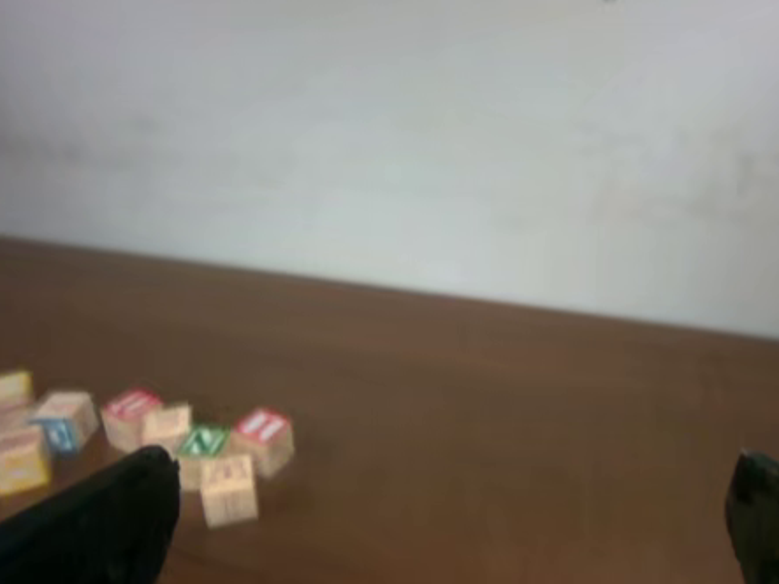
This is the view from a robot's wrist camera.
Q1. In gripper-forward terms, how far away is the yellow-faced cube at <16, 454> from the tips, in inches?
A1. 8.4 in

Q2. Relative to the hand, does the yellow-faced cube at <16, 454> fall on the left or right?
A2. left

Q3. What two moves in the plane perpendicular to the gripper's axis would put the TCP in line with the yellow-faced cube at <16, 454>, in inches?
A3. 11.3 in to the left / 7.7 in down

